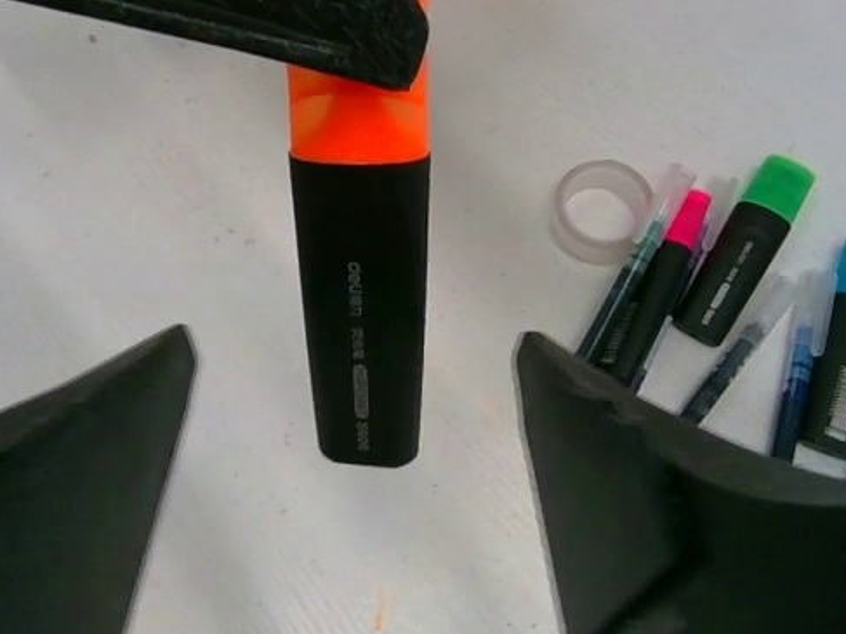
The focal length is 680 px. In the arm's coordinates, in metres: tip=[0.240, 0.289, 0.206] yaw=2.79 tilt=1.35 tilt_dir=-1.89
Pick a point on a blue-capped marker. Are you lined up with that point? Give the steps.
Blue-capped marker: pixel (843, 400)
Spot straight below the gripper: (353, 348)
Gap right in the image ≈ 0.188 m
Gap up in the image ≈ 0.032 m, ignoring height (the point only appears below the landing spot because of the viewpoint)
Image right, in the arm's axes = (cos(yaw), sin(yaw)) = (cos(2.79), sin(2.79)) = (-0.939, 0.344)
Image up, in the arm's axes = (-sin(yaw), cos(yaw)) = (-0.344, -0.939)
Move = gap right · image right + gap up · image up = 0.188 · (-0.939, 0.344) + 0.032 · (-0.344, -0.939) = (-0.188, 0.035) m
Target = tip + move = (0.240, 0.289) + (-0.188, 0.035) = (0.052, 0.324) m
Length of the move = √((-0.188)² + 0.035²) = 0.191 m
Lined up (within 0.02 m)? 0.191 ≥ 0.02, so no
